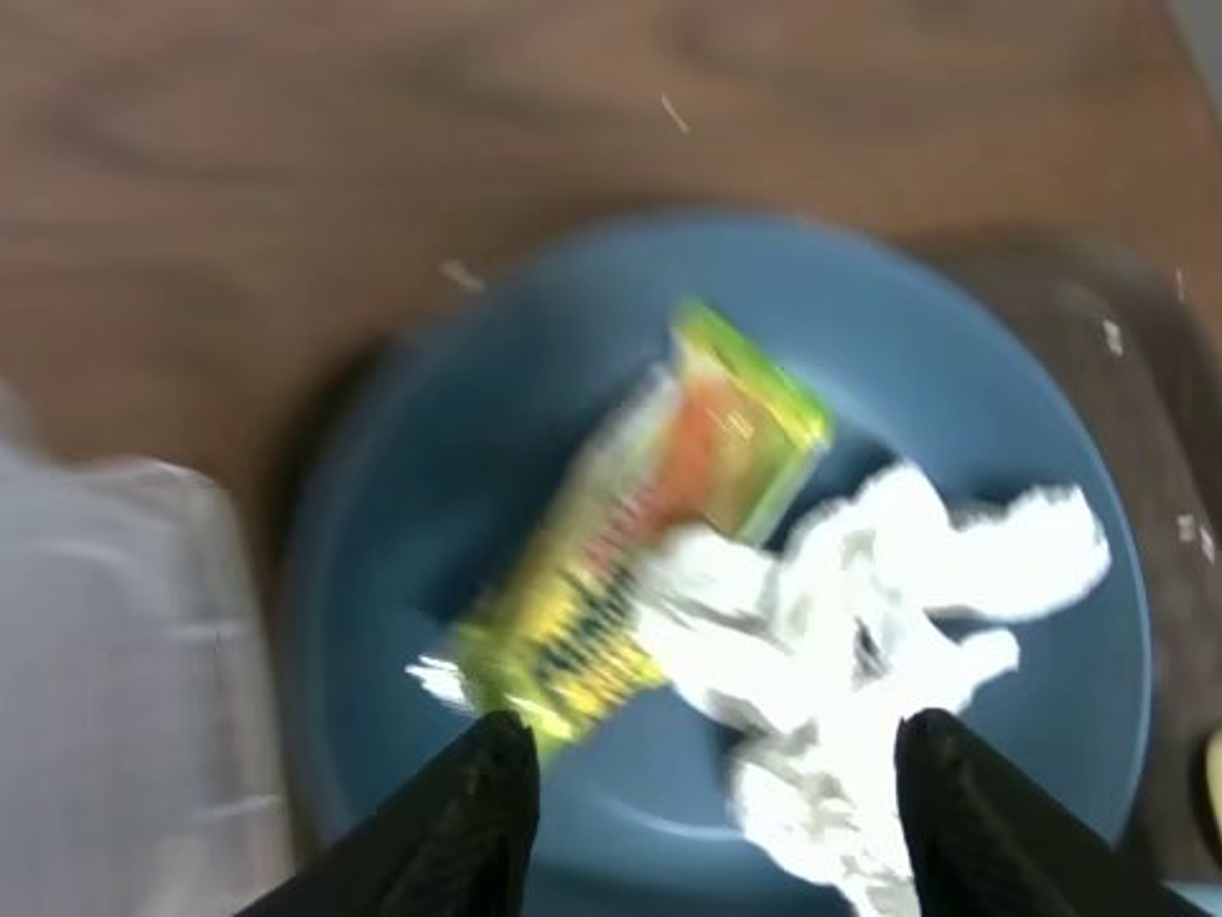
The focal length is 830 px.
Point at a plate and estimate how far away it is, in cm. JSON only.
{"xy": [495, 385], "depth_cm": 21.6}
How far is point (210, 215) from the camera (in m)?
0.252
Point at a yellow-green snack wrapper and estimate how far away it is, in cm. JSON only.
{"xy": [706, 449], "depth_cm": 23.3}
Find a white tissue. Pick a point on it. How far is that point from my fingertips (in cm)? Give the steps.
Where the fingertips would meet: pixel (701, 752), depth ≈ 9.5 cm
White tissue: pixel (795, 640), depth ≈ 21.5 cm
Ahead = object depth − fingertip depth = 21.5 − 9.5 = 12.0 cm
Right of the fingertips ≈ 2.3 cm
Down from the fingertips ≈ 1.3 cm
Total distance = √(ahead² + right² + down²) = √(12.0² + 2.3² + 1.3²) = 12.3 cm
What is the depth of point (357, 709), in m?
0.184
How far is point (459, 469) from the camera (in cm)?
21.6
